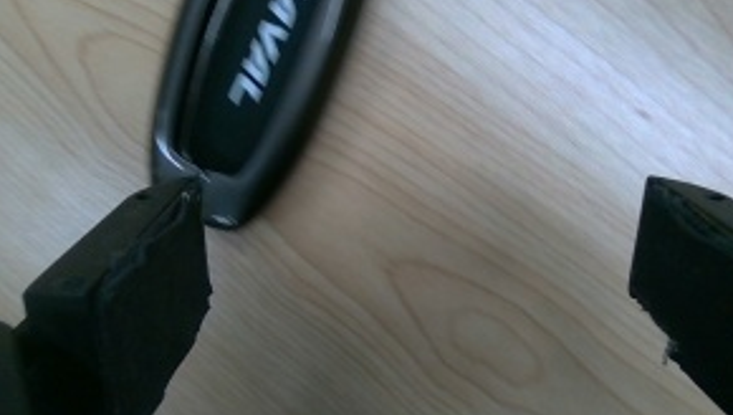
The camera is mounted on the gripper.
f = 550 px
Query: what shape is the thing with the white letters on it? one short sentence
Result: It's elongated, with a narrowed, blunt end and rounded corners.
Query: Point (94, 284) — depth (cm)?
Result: 6.4cm
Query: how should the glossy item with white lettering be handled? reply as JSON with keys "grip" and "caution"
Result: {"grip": "hold it across its narrow sides", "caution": "squeeze gently so the glossy surface doesn't slip or scratch"}
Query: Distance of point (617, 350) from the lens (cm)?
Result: 13.5cm
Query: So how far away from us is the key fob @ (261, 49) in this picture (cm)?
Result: 12.8cm
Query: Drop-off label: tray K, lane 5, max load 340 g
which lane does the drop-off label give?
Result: The label gives lane 5.
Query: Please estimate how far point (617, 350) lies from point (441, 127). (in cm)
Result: 6.9cm
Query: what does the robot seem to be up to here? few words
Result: probably going to pick up a key fob
